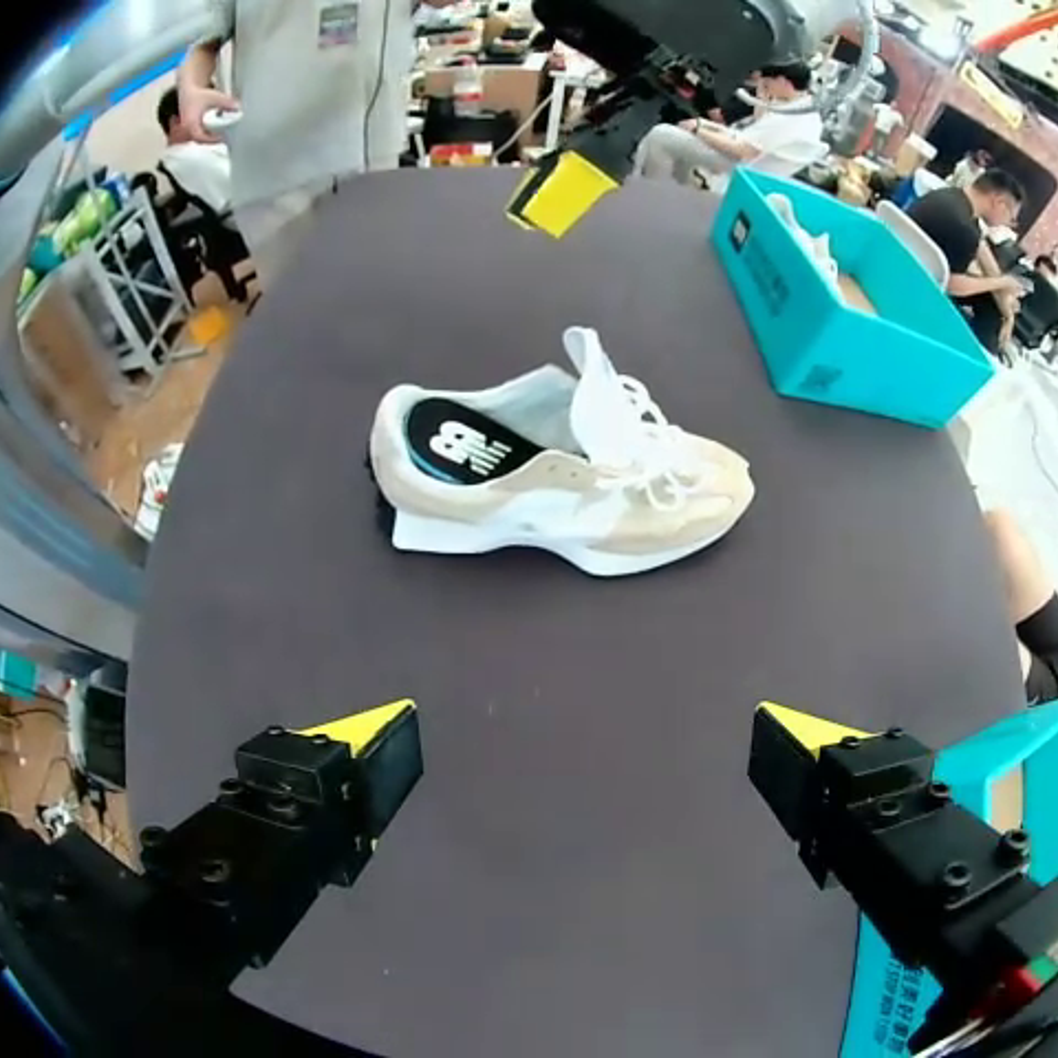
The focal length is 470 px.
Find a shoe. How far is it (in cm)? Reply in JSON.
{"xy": [578, 499], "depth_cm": 28.8}
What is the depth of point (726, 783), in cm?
30.3
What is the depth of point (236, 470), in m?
0.341
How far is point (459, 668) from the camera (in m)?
0.311
